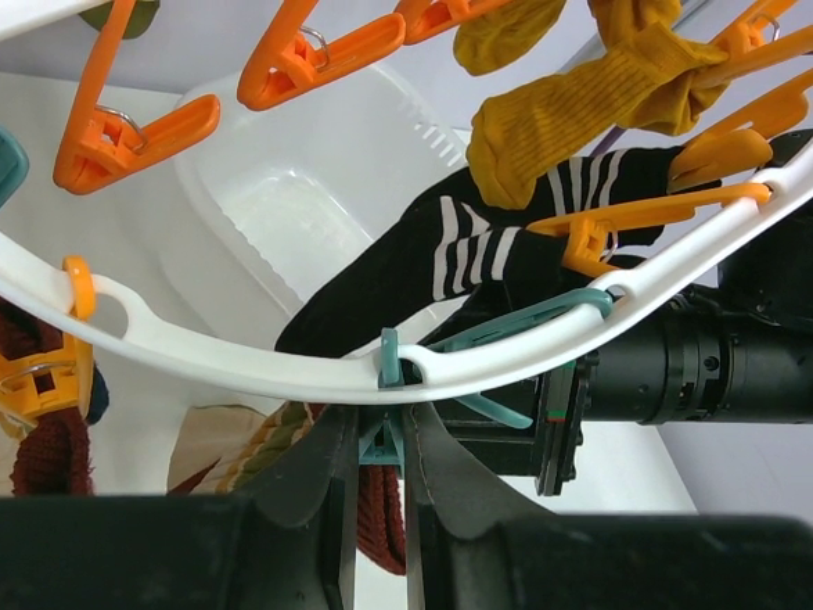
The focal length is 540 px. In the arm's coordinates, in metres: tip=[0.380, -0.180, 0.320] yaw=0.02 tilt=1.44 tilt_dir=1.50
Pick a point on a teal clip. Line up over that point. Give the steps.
Teal clip: at (384, 441)
Spot straight below the gripper: (380, 403)
Gap right in the picture ~ -0.002 m
Gap up in the picture ~ -0.013 m
Picture right, in the arm's axes = (cos(yaw), sin(yaw)) = (cos(0.02), sin(0.02)) = (1.000, 0.020)
Picture up, in the arm's axes = (-sin(yaw), cos(yaw)) = (-0.020, 1.000)
Move = gap right * picture right + gap up * picture up = -0.002 * (1.000, 0.020) + (-0.013) * (-0.020, 1.000) = (-0.002, -0.013) m
Target = tip + move = (0.380, -0.180) + (-0.002, -0.013) = (0.378, -0.193) m
Distance to move = sqrt((-0.002)**2 + (-0.013)**2) = 0.013 m
Lined up before the move (within 0.02 m)? 0.013 < 0.02, so yes
